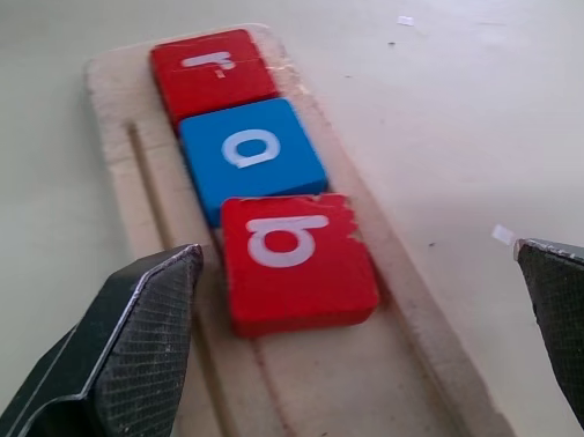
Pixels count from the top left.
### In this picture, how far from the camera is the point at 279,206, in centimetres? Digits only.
11

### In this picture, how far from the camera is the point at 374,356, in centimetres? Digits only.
10

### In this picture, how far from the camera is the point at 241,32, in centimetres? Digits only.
14

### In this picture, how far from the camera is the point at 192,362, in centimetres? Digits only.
10

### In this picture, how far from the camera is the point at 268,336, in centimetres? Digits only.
10

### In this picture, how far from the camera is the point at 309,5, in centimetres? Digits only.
17

